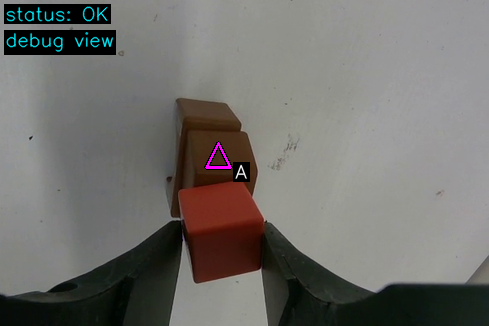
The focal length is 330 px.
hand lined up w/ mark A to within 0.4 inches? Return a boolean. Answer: false
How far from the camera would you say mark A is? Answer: roughly 5.8 inches
